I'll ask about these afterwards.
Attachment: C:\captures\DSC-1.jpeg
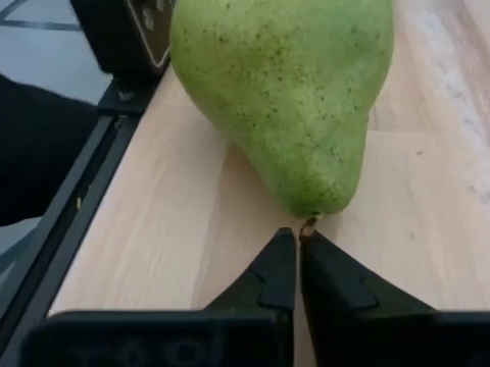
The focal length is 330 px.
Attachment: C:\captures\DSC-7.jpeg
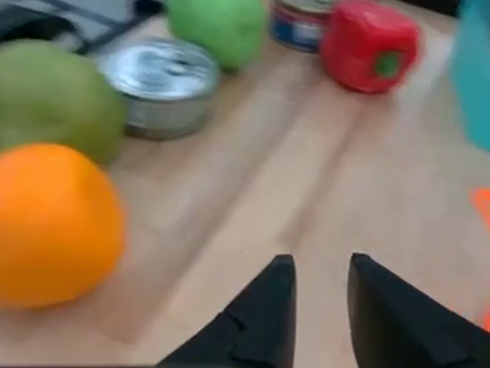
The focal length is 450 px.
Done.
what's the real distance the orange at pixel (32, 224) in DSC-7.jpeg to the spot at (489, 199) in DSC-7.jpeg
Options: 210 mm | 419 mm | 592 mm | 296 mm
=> 296 mm
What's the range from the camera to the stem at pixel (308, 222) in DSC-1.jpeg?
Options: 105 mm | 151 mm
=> 105 mm
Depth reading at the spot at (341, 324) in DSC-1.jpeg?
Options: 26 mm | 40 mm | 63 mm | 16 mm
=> 63 mm
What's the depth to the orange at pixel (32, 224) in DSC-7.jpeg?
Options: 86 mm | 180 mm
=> 180 mm
